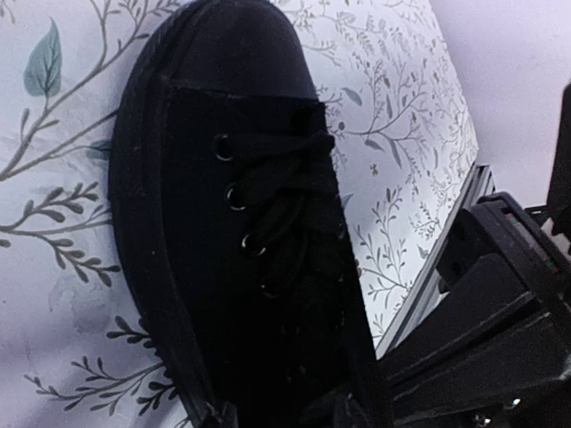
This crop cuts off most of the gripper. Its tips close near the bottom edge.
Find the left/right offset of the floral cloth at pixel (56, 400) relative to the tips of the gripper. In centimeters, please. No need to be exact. Close to 7 centimeters to the left.
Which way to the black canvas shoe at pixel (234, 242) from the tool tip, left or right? Left, I think.
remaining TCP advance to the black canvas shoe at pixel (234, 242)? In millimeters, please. 40 millimeters ahead.
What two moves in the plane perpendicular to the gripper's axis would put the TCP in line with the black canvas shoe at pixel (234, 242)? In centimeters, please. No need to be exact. The gripper should go 2 centimeters to the left and 3 centimeters up.
